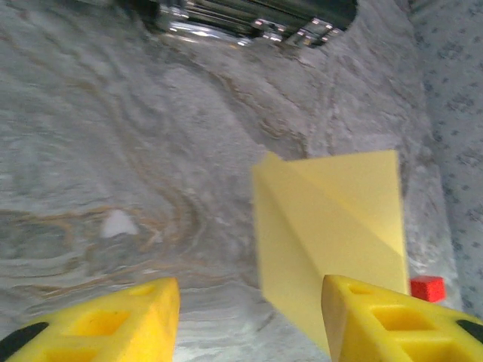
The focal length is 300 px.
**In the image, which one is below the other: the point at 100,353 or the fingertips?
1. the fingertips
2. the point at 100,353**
2

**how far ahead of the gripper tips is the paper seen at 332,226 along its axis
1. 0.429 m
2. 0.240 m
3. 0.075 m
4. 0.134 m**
3

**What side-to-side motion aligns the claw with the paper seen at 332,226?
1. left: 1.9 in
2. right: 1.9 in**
2

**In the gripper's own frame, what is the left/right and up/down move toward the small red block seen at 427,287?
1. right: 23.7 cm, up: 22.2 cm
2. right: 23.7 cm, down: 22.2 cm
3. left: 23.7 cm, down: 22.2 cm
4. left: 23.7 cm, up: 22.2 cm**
2

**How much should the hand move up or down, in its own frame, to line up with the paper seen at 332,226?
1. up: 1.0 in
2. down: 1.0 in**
2

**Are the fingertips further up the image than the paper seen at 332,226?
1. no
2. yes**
1

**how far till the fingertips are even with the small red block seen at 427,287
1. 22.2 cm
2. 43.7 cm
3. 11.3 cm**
1

